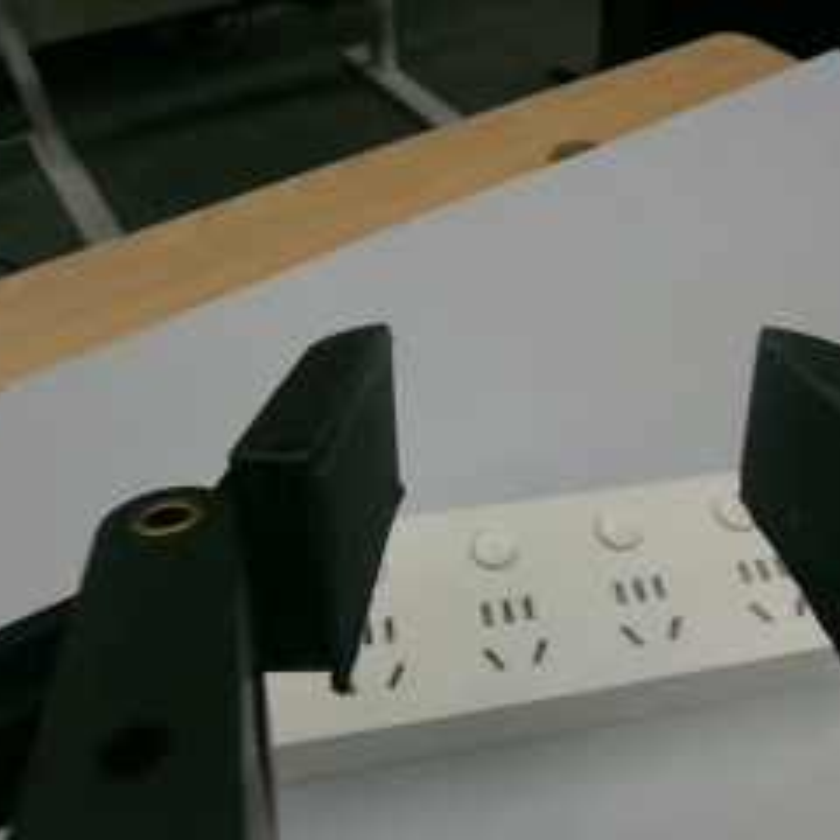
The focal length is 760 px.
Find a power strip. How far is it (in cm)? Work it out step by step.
Location: (600, 607)
Edges: (519, 503), (560, 730)
Size in the image = √((560 - 519)² + (730 - 503)²) = 231 px
True size ≈ 7.2 cm
Distance from the camera = focal length × true size / size in the image = 760 × 7.2 / 231 = 23.7 cm
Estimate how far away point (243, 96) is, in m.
1.786
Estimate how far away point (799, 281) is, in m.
0.393
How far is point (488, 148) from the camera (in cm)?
48.9
